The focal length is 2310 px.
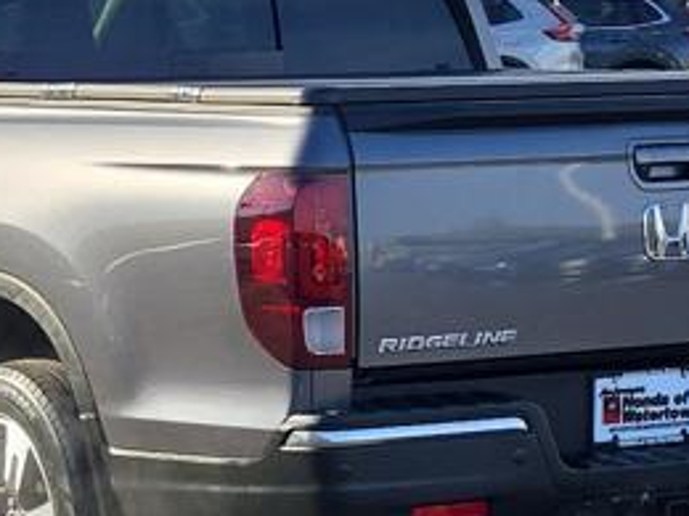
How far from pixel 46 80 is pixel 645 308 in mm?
1854

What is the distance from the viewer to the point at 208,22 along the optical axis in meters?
6.54

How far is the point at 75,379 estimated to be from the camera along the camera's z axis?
5.29 metres

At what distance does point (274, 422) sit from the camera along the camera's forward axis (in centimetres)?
484

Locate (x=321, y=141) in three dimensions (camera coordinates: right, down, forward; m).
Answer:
(-0.05, -0.24, 4.79)

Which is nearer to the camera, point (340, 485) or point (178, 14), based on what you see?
point (340, 485)

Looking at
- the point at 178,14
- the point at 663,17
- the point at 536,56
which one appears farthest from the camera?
the point at 663,17

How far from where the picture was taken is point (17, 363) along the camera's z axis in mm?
5527

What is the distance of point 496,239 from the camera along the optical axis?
5.00 m

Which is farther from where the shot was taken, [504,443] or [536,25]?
[536,25]

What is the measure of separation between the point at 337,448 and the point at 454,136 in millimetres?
727

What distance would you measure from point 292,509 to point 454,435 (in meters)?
0.38

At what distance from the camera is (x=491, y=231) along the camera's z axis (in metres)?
5.00

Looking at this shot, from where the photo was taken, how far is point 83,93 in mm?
5466

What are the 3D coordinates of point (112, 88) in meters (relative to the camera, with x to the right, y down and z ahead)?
(-0.54, -0.40, 5.42)

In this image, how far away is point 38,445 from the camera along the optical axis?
5.35 meters

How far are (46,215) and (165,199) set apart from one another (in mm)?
432

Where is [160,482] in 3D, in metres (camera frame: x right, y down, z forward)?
(-0.41, 0.50, 5.07)

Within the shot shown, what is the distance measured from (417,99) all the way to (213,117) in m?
0.44

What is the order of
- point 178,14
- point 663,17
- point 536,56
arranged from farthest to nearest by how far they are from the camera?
point 663,17
point 536,56
point 178,14

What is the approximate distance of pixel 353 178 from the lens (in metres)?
4.81

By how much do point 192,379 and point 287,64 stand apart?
185cm
